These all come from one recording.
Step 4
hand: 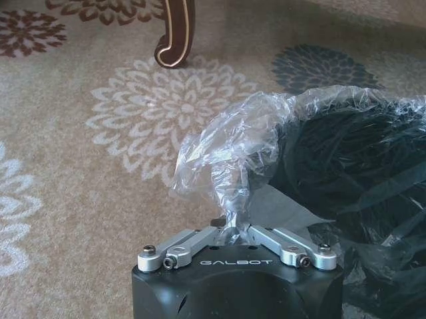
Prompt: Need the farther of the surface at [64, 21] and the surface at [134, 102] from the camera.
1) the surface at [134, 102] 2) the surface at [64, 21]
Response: 2) the surface at [64, 21]

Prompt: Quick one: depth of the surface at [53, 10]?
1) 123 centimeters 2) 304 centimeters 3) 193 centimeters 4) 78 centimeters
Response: 4) 78 centimeters

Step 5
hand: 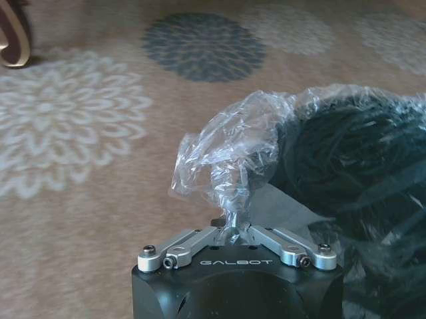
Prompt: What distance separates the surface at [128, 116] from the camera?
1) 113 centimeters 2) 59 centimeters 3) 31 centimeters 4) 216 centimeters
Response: 2) 59 centimeters

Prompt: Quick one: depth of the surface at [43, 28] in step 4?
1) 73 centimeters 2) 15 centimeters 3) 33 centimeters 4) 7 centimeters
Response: 1) 73 centimeters

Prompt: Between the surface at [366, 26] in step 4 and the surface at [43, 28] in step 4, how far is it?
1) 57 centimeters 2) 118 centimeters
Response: 2) 118 centimeters

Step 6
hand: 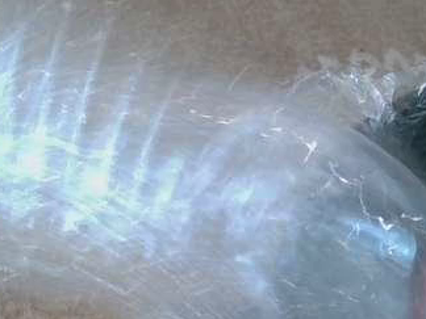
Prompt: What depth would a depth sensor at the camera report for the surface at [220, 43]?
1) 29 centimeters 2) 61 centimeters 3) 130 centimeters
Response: 2) 61 centimeters

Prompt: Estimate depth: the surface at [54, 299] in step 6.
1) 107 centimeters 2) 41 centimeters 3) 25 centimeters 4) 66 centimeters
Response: 2) 41 centimeters

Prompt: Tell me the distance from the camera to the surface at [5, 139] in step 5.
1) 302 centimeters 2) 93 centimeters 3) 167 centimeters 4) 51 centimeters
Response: 4) 51 centimeters

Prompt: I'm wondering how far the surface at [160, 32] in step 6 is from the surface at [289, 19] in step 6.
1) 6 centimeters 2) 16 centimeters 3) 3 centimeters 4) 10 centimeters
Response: 2) 16 centimeters

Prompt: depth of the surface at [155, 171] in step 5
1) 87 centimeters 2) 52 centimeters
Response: 2) 52 centimeters

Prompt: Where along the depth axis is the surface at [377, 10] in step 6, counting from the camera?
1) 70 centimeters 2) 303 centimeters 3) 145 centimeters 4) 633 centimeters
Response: 1) 70 centimeters

